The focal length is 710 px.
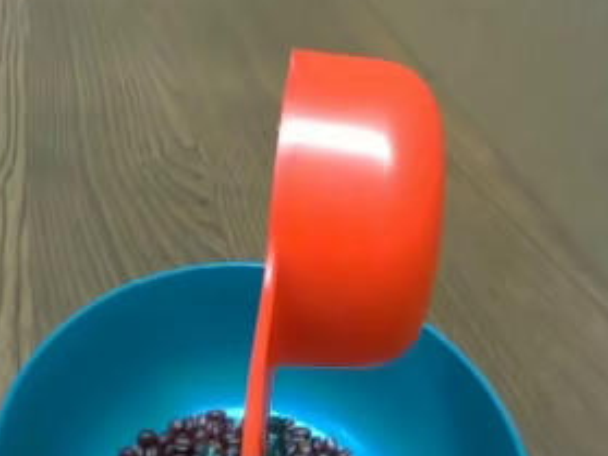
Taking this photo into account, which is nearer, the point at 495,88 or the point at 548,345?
the point at 548,345

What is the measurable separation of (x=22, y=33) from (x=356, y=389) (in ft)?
1.634

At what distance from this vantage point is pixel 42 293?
1.273 ft

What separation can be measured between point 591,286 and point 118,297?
346mm

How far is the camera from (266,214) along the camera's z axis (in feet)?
1.582

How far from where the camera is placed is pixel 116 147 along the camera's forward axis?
514 millimetres

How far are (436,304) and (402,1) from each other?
0.429 metres

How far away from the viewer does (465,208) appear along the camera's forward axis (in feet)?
1.751

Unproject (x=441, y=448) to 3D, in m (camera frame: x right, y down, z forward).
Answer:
(0.050, 0.081, 0.262)

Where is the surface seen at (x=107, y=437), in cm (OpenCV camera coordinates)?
(-7.6, 8.0, 26.7)

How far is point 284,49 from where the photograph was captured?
27.39 inches

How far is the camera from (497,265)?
485 mm

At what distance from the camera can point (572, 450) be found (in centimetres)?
37.2

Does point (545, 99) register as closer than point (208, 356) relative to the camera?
No

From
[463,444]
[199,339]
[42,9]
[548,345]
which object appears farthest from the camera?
[42,9]

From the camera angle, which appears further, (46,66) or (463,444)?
(46,66)

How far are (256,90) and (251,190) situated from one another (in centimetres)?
15.2

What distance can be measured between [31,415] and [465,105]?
1.700ft

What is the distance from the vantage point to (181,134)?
543 mm

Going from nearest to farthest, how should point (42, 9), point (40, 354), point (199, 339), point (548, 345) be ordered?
point (40, 354) → point (199, 339) → point (548, 345) → point (42, 9)

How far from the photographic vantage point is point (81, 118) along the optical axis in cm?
53.5

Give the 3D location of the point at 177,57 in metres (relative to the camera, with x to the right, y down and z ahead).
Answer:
(-0.116, -0.155, 0.643)

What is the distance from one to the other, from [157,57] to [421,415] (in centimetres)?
46.4
